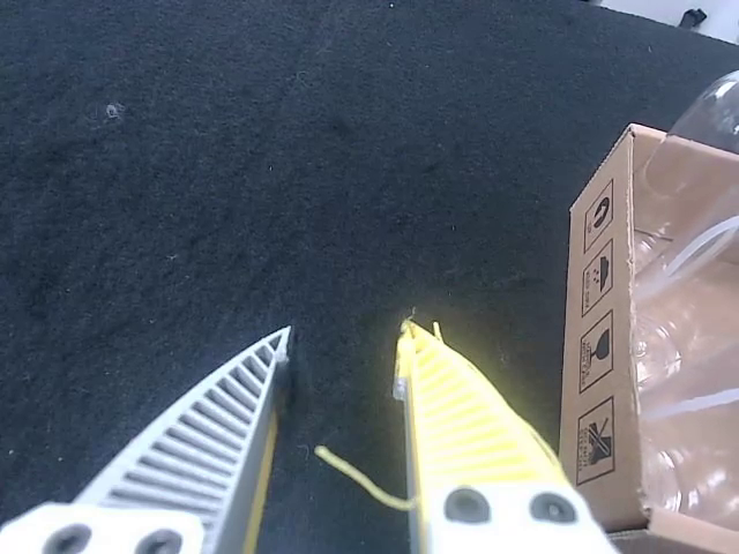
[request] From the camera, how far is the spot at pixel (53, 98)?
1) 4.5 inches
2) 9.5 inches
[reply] 2) 9.5 inches
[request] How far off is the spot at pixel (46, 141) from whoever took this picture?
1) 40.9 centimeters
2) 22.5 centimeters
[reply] 2) 22.5 centimeters
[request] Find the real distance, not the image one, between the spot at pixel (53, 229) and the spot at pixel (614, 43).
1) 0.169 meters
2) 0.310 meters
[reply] 2) 0.310 meters
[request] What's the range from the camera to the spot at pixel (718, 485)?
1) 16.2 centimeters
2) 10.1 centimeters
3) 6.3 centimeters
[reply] 1) 16.2 centimeters
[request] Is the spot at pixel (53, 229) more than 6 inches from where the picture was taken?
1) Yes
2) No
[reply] 1) Yes
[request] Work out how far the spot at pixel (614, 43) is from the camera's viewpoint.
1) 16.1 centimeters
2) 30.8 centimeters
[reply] 2) 30.8 centimeters
